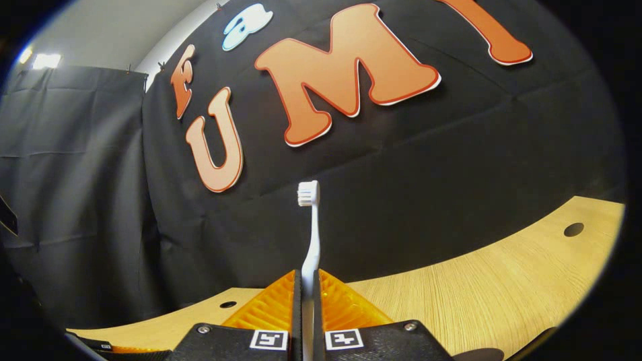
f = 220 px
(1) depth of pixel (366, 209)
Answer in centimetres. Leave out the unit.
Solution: 41
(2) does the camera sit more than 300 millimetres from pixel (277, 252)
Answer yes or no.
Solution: Yes.
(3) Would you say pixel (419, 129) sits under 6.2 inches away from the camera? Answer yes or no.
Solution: No.
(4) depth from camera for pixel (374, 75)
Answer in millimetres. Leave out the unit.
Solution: 360
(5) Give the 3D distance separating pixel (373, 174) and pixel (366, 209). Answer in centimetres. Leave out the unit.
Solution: 8
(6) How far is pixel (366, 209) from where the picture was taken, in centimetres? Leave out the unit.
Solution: 41
